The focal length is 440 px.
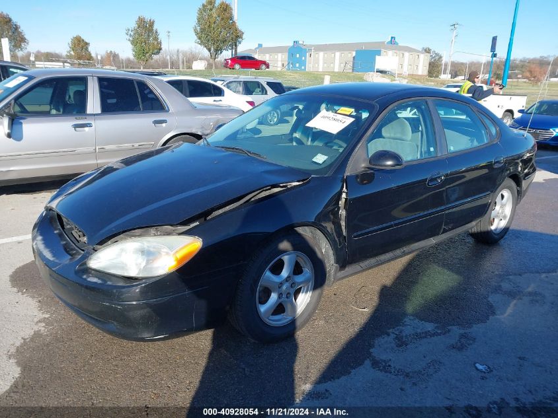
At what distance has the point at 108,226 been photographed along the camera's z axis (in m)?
2.51

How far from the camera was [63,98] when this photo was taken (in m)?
5.63

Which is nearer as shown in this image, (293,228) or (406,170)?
(293,228)

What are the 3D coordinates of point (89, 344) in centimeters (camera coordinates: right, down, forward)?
(-119, 85, 276)

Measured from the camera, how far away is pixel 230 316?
2642 millimetres

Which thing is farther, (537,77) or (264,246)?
(537,77)

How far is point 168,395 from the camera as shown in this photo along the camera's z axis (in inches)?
92.6

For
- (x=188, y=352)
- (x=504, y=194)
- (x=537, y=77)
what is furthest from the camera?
(x=537, y=77)

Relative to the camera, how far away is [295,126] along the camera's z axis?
3.73 m

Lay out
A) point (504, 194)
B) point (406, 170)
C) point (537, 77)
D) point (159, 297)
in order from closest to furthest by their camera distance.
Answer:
point (159, 297)
point (406, 170)
point (504, 194)
point (537, 77)

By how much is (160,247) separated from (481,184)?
10.1 feet

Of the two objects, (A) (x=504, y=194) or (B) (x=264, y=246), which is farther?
(A) (x=504, y=194)

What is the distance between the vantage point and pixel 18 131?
205 inches

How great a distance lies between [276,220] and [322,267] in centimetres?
54

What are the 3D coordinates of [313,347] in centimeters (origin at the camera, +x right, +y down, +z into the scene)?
(22, 89, 282)

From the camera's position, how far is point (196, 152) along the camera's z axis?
11.4 ft

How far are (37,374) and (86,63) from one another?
32813 millimetres

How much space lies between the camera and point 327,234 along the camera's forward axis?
2.94 metres

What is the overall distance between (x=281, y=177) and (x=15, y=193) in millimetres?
4701

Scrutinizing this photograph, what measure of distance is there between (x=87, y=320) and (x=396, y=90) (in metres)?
2.88

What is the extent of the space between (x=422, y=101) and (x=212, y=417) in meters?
2.90

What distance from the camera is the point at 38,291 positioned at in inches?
134

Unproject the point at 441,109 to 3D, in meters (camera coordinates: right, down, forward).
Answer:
(1.43, -0.88, 3.86)
